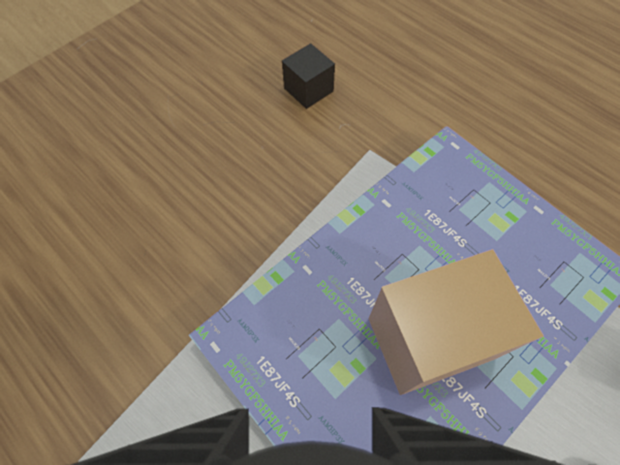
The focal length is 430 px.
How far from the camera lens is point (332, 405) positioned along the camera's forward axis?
21.3 cm

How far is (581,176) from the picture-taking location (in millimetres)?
295

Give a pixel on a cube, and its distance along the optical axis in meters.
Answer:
(308, 76), 0.301 meters

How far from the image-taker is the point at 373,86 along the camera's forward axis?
33.3 cm

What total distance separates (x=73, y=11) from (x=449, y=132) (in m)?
1.706

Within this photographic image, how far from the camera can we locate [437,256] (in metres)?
0.248

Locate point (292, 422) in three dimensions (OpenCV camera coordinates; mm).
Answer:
(-9, 92, 210)

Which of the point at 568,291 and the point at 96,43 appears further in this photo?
the point at 96,43

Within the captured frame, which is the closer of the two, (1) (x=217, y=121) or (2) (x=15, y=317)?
(2) (x=15, y=317)

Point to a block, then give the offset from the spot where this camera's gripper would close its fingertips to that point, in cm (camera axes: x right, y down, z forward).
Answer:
(449, 321), offset (5.8, -2.8, 3.8)

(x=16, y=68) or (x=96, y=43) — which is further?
(x=16, y=68)

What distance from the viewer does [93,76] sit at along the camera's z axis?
34.0 centimetres

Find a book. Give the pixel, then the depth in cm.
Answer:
(391, 233), 25.4 cm

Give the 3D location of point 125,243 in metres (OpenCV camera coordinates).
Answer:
(-0.117, 0.007, 0.275)

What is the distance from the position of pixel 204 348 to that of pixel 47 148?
197mm

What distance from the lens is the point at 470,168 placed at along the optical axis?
274 mm

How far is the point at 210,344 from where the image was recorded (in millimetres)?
227

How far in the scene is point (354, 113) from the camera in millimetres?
321

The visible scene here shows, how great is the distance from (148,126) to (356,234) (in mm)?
177

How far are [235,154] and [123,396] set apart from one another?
168 millimetres
